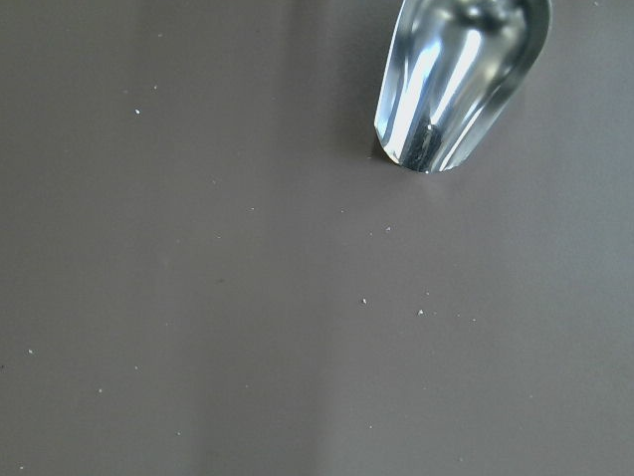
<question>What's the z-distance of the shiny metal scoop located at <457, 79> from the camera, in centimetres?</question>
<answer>Somewhere near 31.4 cm.</answer>
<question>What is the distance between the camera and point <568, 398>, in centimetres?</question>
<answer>Close to 31.1 cm.</answer>
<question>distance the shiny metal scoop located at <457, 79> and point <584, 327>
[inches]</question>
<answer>Roughly 7.5 in in a straight line.</answer>
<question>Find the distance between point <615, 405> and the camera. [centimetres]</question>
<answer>I'd estimate 30.8 cm.</answer>
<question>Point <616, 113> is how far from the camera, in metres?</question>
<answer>The depth is 0.325 m.</answer>
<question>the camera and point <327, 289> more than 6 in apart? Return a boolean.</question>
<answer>true</answer>
